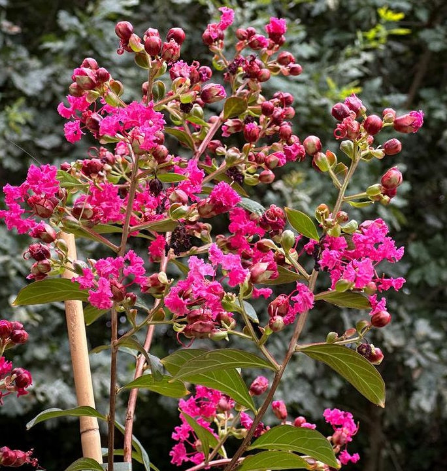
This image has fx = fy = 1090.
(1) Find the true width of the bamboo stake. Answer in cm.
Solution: about 1.1 centimetres
